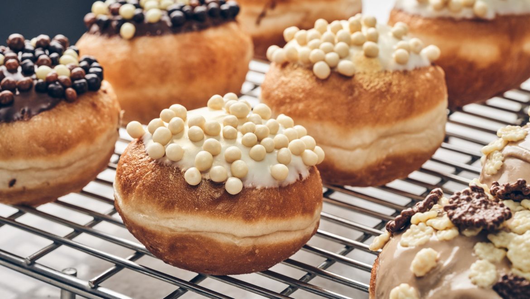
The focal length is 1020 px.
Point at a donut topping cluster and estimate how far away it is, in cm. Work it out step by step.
Location: (230, 144)
Edges: (128, 130), (324, 155)
Size in pixels = sqrt((324 - 128)^2 + (155 - 130)^2) = 198 px
True size: about 8.5 cm
Distance from the camera = focal length * true size / size in pixels = 1020 * 8.5 / 198 = 43.8 cm
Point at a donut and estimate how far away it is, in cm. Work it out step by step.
Location: (220, 187)
Edges: (115, 182), (320, 192)
Size in pixels = sqrt((320 - 115)^2 + (192 - 182)^2) = 205 px
True size: about 8.7 cm
Distance from the camera = focal length * true size / size in pixels = 1020 * 8.7 / 205 = 43.3 cm
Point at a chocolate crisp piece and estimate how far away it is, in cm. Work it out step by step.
Location: (476, 209)
Edges: (443, 206), (511, 216)
Size in pixels = sqrt((511 - 443)^2 + (216 - 206)^2) = 69 px
True size: about 2.5 cm
Distance from the camera = focal length * true size / size in pixels = 1020 * 2.5 / 69 = 37.0 cm
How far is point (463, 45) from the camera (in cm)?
57.0
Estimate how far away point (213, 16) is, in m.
0.57
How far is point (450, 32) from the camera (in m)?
0.57
